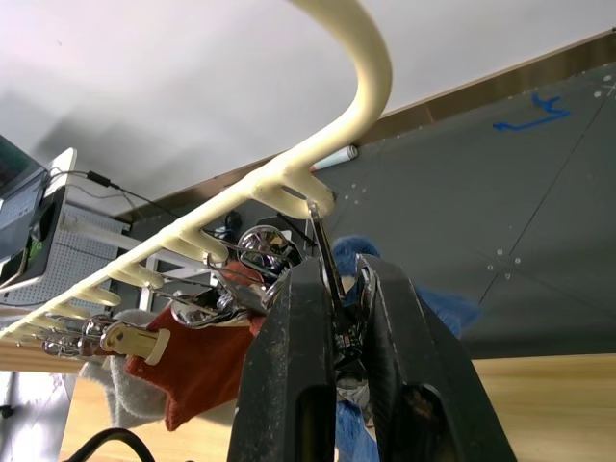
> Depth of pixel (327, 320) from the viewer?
Estimated at 6.8 cm.
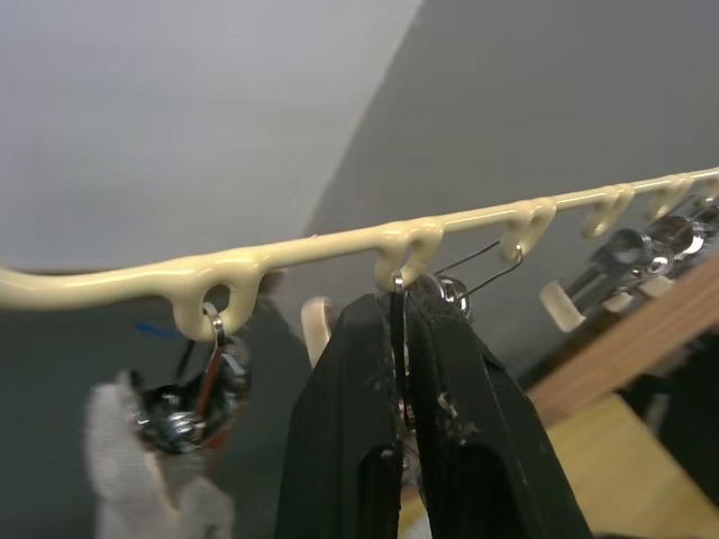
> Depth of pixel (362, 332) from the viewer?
Estimated at 7.9 cm.
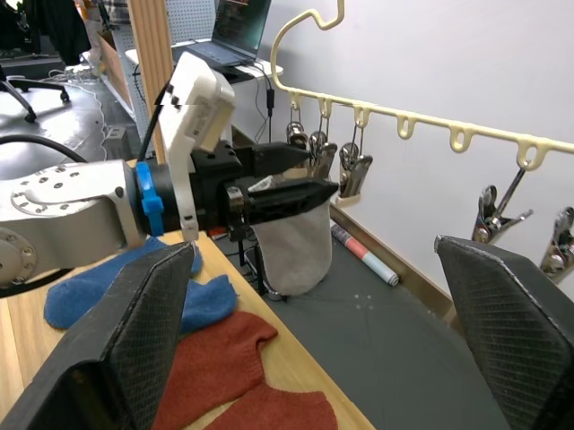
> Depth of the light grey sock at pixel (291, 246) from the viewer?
Estimated at 28.1 cm.
